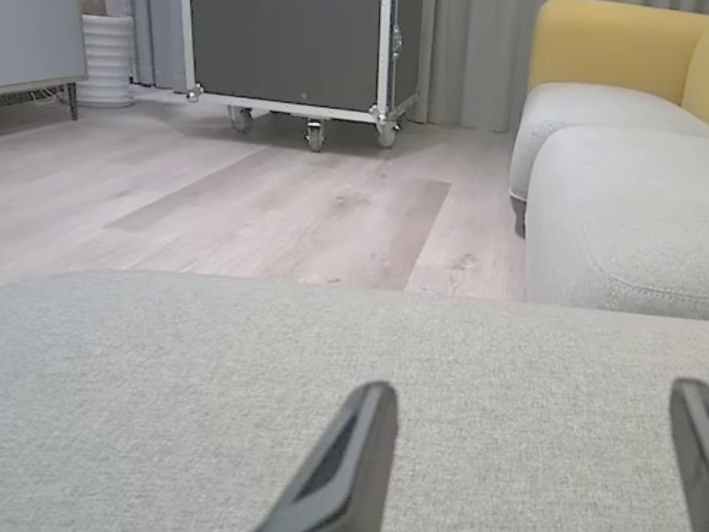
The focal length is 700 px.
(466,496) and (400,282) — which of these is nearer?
(466,496)

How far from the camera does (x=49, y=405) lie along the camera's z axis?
0.340 m

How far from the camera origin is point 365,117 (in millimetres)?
2689

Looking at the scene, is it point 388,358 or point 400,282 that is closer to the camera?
point 388,358

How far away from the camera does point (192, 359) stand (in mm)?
379

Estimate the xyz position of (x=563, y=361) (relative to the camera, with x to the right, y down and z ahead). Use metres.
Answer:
(0.115, 0.052, 0.372)

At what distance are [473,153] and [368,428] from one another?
117.07 inches

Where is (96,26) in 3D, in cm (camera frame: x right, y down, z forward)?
(-97.0, -92.0, 312.0)

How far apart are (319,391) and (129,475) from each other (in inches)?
3.55

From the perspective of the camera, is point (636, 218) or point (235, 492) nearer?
point (235, 492)

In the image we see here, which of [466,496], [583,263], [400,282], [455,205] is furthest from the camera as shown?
[455,205]

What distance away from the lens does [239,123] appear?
302.9cm

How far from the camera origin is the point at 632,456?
28.0 cm

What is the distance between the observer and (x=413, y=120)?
3721 millimetres

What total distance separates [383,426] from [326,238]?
170.5 centimetres

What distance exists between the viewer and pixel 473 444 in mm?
295

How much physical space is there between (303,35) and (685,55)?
1.422 meters

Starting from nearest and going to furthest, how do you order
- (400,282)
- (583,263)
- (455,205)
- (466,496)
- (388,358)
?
(466,496) → (388,358) → (583,263) → (400,282) → (455,205)

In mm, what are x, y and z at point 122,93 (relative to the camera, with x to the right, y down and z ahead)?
(-932, -704, 3292)

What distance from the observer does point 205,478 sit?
28.2cm

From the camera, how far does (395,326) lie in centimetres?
42.1

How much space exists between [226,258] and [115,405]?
1295 millimetres

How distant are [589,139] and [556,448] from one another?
1145mm
